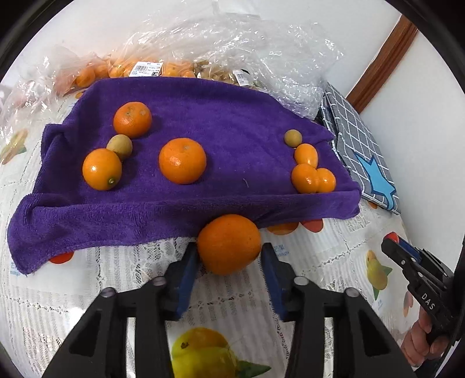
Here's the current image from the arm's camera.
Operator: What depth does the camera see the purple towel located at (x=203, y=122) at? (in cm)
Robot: 20.6 cm
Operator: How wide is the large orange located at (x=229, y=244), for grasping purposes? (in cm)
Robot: 4.0 cm
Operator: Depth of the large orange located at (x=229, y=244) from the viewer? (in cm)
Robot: 10.0 cm
